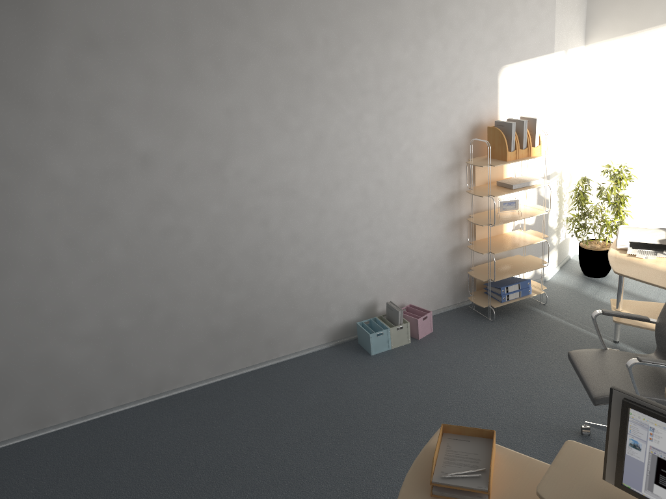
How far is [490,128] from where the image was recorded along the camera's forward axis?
15.5 ft

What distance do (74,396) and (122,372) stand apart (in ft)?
1.18

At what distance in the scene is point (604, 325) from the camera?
15.7 ft

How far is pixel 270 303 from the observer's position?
15.0 ft

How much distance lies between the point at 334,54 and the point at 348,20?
0.26 meters

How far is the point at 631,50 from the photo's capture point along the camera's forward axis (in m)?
5.31

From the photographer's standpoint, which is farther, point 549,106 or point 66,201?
point 549,106

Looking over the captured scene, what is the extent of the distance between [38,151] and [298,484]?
8.53 feet

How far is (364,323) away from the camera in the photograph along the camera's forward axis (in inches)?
189

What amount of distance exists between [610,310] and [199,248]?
2.76 metres

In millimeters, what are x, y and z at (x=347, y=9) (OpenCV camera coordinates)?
(105, -1727, 4145)

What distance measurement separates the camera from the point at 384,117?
4.51 metres

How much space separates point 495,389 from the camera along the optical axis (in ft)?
13.4

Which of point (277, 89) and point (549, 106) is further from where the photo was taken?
point (549, 106)

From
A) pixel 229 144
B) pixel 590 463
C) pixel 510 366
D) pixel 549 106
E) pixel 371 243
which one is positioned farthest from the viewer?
pixel 549 106

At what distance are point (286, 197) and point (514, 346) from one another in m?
2.16

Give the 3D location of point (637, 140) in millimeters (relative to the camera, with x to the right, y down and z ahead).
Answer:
(2916, -1042, 5519)

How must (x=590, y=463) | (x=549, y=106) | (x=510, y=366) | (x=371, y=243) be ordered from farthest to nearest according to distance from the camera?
1. (x=549, y=106)
2. (x=371, y=243)
3. (x=510, y=366)
4. (x=590, y=463)

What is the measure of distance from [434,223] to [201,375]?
2306 mm

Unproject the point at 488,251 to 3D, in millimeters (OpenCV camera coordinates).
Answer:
(1312, 14, 4878)

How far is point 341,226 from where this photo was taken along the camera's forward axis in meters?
4.63

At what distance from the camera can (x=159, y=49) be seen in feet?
12.2

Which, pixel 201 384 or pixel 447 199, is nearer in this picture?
pixel 201 384
